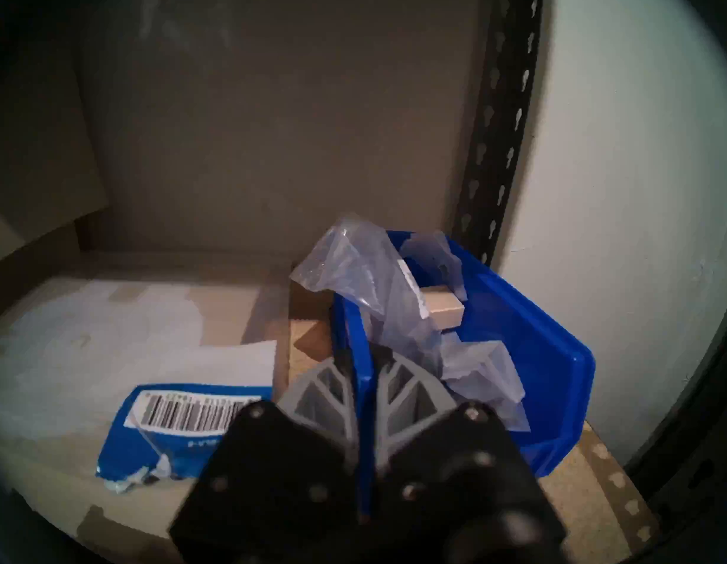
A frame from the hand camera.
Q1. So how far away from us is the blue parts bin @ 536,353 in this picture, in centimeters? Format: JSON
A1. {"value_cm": 13.7}

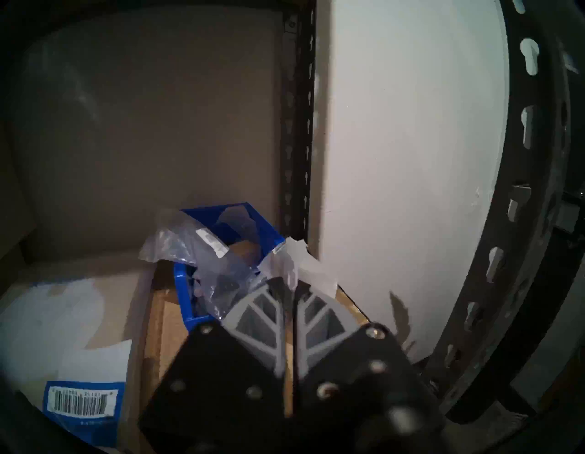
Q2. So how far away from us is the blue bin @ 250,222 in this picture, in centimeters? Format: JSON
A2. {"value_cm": 28.6}

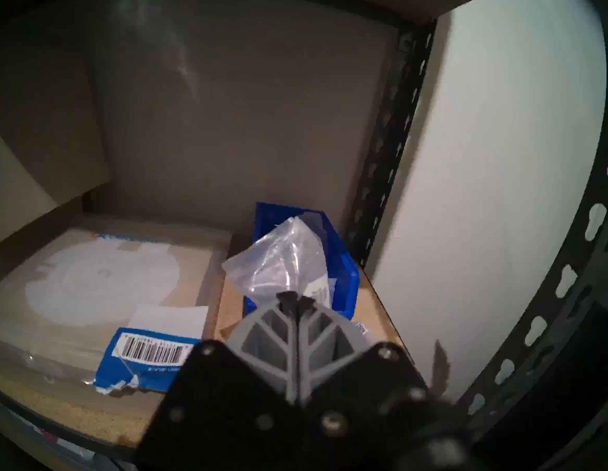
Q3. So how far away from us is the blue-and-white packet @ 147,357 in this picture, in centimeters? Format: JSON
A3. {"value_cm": 13.4}

